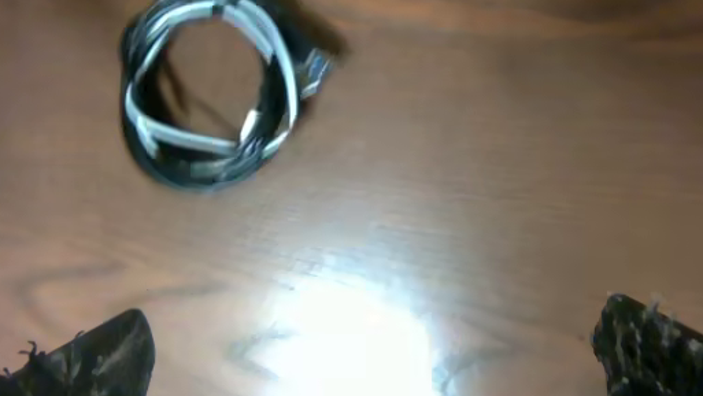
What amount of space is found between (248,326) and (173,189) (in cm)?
10.9

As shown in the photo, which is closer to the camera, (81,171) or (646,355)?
(646,355)

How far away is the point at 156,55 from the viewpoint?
297 mm

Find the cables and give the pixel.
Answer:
(213,84)

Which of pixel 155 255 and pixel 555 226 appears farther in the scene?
pixel 155 255

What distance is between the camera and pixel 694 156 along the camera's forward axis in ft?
0.761

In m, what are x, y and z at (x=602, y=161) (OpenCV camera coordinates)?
(0.140, -0.021, 0.244)

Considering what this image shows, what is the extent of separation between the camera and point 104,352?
81 millimetres

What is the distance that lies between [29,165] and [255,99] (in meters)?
0.197

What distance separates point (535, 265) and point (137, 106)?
0.263 meters

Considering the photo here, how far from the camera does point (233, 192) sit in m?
0.304

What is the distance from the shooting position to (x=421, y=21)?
0.853ft

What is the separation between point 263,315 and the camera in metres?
0.308

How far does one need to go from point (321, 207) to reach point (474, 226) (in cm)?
9.7

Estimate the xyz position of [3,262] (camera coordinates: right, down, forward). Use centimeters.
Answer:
(-28.0, 5.2, 36.3)

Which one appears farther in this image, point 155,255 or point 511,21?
point 155,255

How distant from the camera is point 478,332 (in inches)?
10.72

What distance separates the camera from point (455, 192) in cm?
26.6
